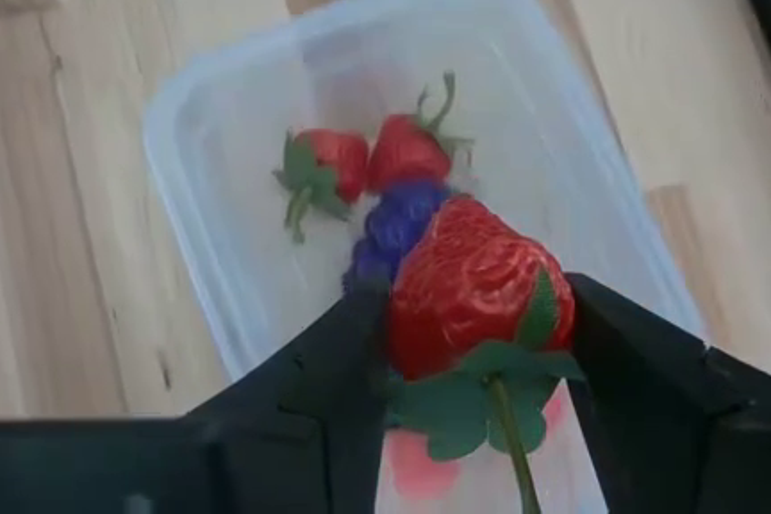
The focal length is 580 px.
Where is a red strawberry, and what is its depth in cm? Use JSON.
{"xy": [475, 265], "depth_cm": 8.8}
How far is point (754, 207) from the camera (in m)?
0.27
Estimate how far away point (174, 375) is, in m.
0.22
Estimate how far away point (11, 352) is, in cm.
21.3
